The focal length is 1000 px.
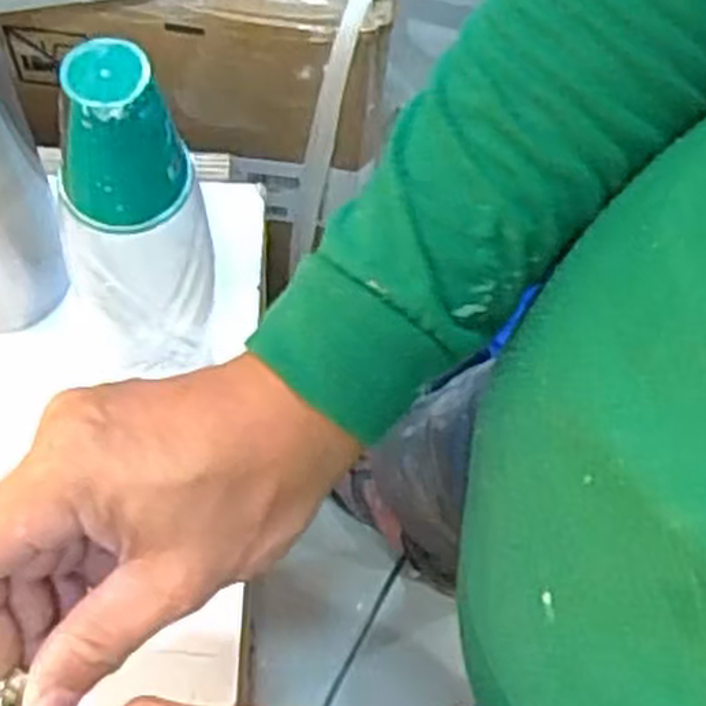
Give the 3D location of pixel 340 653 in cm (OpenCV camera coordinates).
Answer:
(-1.7, 35.3, 122.1)

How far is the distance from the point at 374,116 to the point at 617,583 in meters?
0.430

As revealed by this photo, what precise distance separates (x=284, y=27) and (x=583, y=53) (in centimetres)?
29.0

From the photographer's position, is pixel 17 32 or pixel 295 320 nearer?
pixel 295 320

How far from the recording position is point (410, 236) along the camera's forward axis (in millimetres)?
323

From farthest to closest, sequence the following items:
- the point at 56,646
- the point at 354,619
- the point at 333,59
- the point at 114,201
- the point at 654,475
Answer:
the point at 354,619 → the point at 333,59 → the point at 114,201 → the point at 56,646 → the point at 654,475

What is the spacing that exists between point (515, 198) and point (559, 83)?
1.50 inches

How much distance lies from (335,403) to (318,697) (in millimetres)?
942

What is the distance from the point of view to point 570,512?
279 millimetres

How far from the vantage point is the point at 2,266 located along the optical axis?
463 mm

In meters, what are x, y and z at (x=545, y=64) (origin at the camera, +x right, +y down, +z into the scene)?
(0.061, -0.091, 0.316)

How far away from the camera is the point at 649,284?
27.6 cm

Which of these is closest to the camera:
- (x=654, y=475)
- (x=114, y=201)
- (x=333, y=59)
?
(x=654, y=475)

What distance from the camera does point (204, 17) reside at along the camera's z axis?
56.4 cm

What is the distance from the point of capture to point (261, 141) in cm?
66.9

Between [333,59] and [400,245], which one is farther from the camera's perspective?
[333,59]

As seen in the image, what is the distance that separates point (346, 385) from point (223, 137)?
39.2 centimetres

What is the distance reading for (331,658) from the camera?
1219mm

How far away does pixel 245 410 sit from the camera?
1.038ft

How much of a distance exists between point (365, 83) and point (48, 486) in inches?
15.07

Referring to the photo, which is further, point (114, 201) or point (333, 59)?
point (333, 59)

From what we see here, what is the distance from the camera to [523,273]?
0.335 m

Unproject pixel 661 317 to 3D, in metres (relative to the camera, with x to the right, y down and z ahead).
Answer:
(0.079, -0.010, 0.265)
